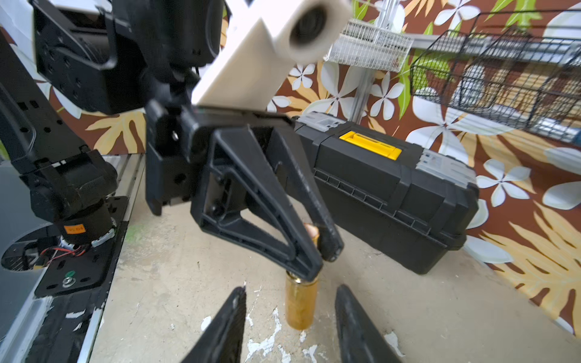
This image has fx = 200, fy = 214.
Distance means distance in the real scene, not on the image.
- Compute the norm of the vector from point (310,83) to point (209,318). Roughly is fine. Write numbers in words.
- six hundred fifty-five millimetres
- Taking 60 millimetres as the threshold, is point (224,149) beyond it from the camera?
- yes
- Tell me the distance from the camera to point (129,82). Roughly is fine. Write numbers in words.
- one hundred sixty-seven millimetres
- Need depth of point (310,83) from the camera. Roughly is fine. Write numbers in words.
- six hundred eighty-five millimetres
